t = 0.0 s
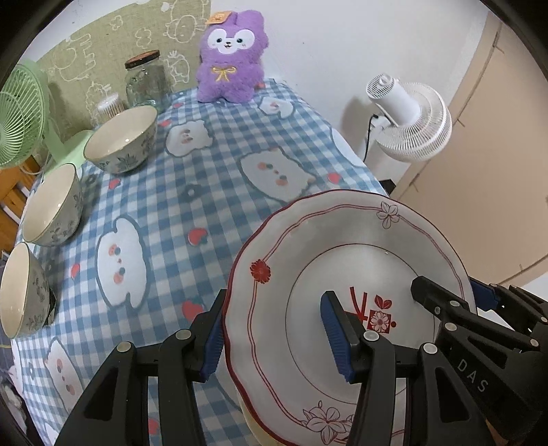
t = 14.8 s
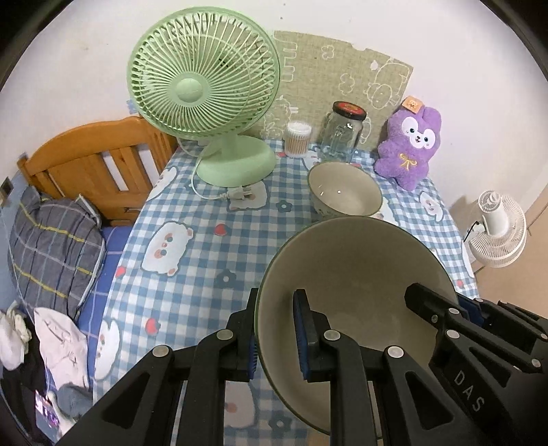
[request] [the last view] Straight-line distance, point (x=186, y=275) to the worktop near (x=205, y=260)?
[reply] The distance of point (x=186, y=275) from the worktop near (x=205, y=260) is about 3.7 centimeters.
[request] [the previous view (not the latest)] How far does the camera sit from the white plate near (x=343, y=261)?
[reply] Relative to the camera, the white plate near (x=343, y=261) sits at a depth of 14.2 centimeters.
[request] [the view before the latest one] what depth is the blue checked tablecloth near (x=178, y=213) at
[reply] The estimated depth of the blue checked tablecloth near (x=178, y=213) from the camera is 22.7 centimeters.
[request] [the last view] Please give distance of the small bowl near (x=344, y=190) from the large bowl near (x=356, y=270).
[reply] As the crow flies, the small bowl near (x=344, y=190) to the large bowl near (x=356, y=270) is 25.2 centimeters.
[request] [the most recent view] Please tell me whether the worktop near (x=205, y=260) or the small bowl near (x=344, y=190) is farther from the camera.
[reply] Between the worktop near (x=205, y=260) and the small bowl near (x=344, y=190), the object deeper in the scene is the small bowl.
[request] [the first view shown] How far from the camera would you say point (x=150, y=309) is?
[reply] As far as I can tell, point (x=150, y=309) is 17.6 centimeters from the camera.
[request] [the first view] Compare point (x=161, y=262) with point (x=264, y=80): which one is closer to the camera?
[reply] From the camera's viewpoint, the closer of point (x=161, y=262) and point (x=264, y=80) is point (x=161, y=262).
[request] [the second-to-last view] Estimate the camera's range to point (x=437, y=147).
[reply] Seen from the camera, point (x=437, y=147) lies at a depth of 41.2 centimeters.
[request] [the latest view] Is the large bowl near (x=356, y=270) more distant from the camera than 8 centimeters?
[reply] yes
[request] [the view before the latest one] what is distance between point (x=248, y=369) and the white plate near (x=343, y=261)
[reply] The straight-line distance between point (x=248, y=369) and the white plate near (x=343, y=261) is 9.5 centimeters.
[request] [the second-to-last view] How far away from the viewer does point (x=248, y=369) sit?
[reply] Along the camera's viewing axis, point (x=248, y=369) is 8.4 centimeters out.
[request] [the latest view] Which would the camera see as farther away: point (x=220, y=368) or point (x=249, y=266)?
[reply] Seen from the camera, of point (x=220, y=368) and point (x=249, y=266) the further one is point (x=249, y=266).
